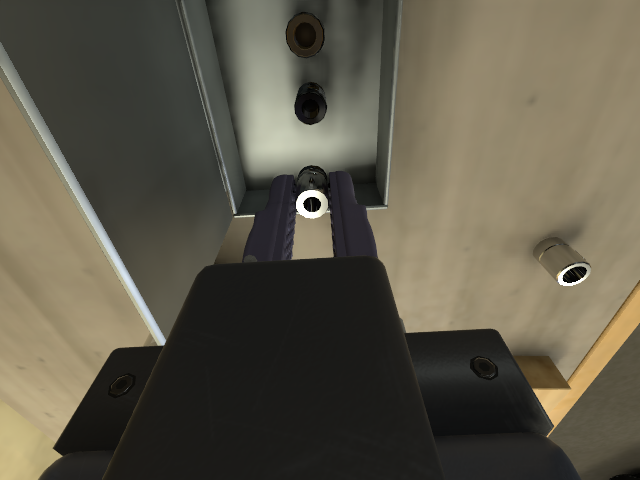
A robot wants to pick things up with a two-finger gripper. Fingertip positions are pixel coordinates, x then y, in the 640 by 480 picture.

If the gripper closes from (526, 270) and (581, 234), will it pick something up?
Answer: Yes

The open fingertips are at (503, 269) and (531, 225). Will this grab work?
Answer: No

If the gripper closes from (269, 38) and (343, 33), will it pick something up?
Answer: Yes

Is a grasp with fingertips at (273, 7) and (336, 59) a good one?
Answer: No

